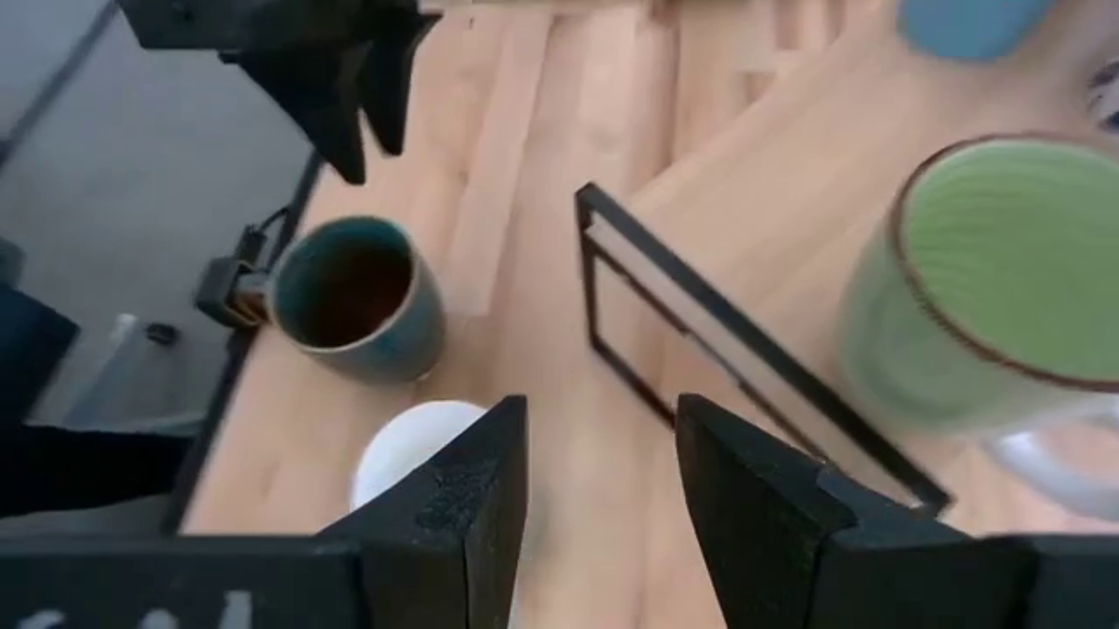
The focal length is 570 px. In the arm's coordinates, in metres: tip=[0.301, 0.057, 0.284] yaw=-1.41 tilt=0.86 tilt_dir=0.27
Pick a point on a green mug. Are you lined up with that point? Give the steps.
Green mug: at (997, 289)
Going straight down, the gripper lands at: (628, 562)
Error right in the image ~ 0.150 m
Error up in the image ~ 0.077 m
Image right, in the arm's axes = (cos(yaw), sin(yaw)) = (cos(-1.41), sin(-1.41)) = (0.160, -0.987)
Image up, in the arm's axes = (-sin(yaw), cos(yaw)) = (0.987, 0.160)
Move = error right * image right + error up * image up = 0.150 * (0.160, -0.987) + 0.077 * (0.987, 0.160) = (0.100, -0.136) m
Target = tip + move = (0.301, 0.057) + (0.100, -0.136) = (0.401, -0.079) m
Length of the move = sqrt(0.100**2 + (-0.136)**2) = 0.169 m
Lined up (within 0.02 m)? 0.169 >= 0.02, so no
